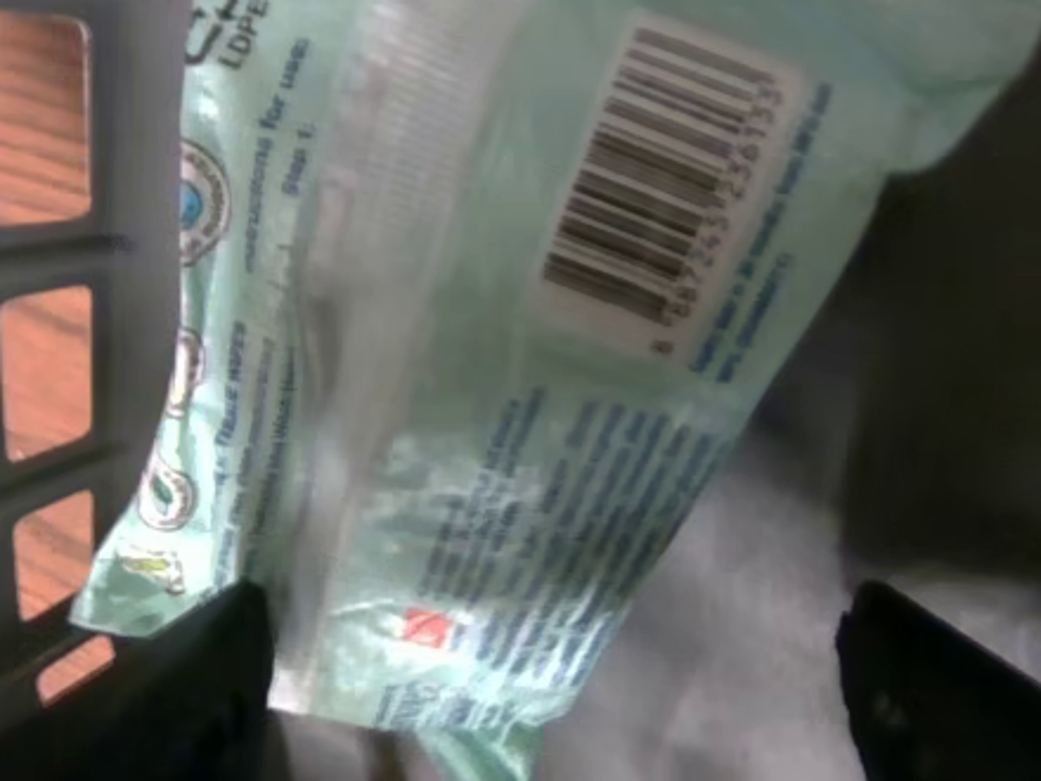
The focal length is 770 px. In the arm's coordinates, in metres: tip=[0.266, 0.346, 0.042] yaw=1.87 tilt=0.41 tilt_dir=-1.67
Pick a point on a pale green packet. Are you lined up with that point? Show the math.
Pale green packet: at (498, 356)
Where the gripper would land: (543, 628)
Offset right in the image ≈ -0.001 m
Offset up in the image ≈ 0.039 m
Image right, in the arm's axes = (cos(yaw), sin(yaw)) = (cos(1.87), sin(1.87)) = (-0.295, 0.956)
Image up, in the arm's axes = (-sin(yaw), cos(yaw)) = (-0.956, -0.295)
Move = offset right × image right + offset up × image up = -0.001 × (-0.295, 0.956) + 0.039 × (-0.956, -0.295) = (-0.037, -0.012) m
New position = tip + move = (0.266, 0.346) + (-0.037, -0.012) = (0.229, 0.334) m
Length of the move = √((-0.037)² + (-0.012)²) = 0.039 m
Lined up (within 0.02 m)? 0.039 ≥ 0.02, so no
